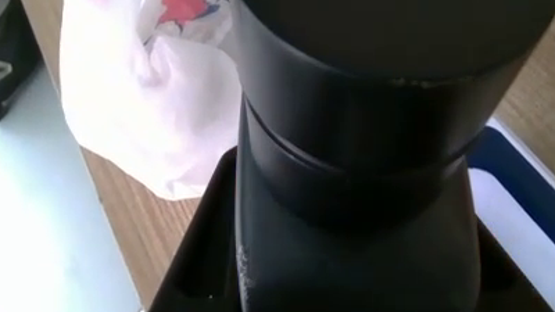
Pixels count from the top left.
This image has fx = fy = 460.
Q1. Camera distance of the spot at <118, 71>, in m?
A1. 0.289 m

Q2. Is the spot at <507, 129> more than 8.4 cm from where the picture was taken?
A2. Yes

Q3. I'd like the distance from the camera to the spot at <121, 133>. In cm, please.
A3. 27.5 cm

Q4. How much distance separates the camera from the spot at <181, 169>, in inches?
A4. 9.9 in

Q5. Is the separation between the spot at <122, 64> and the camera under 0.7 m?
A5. Yes

